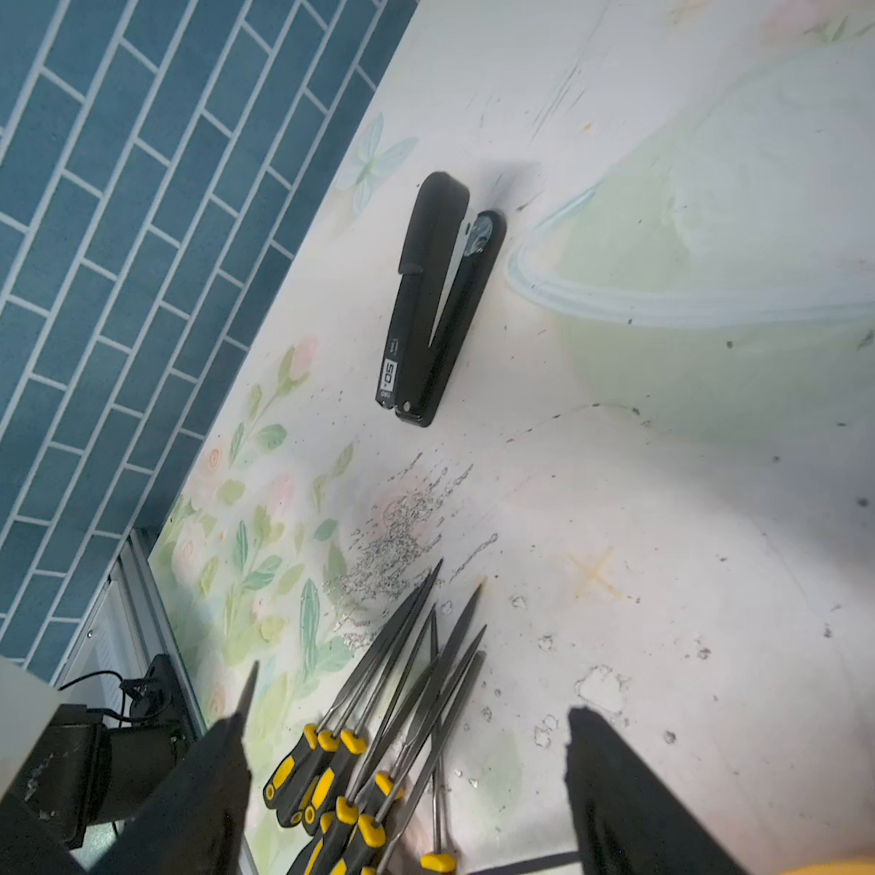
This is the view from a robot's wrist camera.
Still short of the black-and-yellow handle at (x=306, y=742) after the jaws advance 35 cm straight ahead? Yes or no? No.
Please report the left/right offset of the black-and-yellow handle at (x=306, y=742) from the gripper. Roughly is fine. Left: 2 in.
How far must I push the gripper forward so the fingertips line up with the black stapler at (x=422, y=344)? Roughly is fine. 10 in.
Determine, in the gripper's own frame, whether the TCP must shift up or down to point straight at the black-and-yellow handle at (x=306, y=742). Down.
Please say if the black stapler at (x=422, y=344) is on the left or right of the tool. Right.
